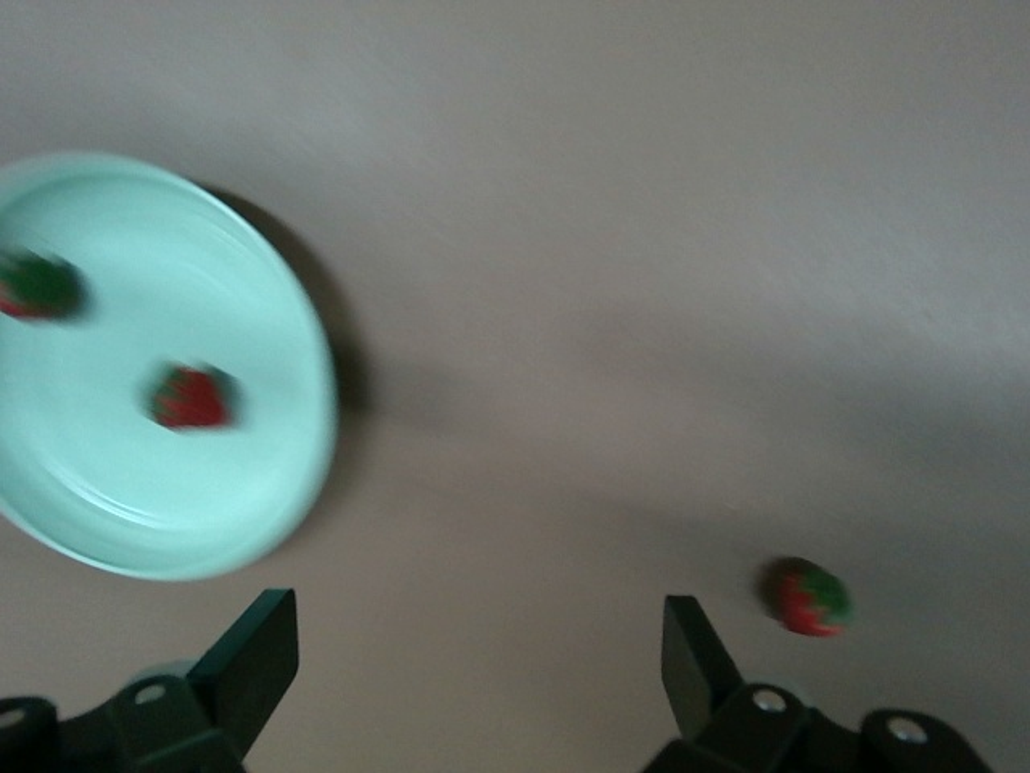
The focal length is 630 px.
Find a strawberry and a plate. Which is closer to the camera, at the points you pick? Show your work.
Strawberry: pixel (187, 398), depth: about 28.3 cm
Plate: pixel (137, 498), depth: about 32.0 cm
Depths: 28.3 < 32.0
Answer: strawberry
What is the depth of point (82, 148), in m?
0.29
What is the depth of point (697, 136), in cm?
26.7
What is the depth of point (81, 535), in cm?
31.6
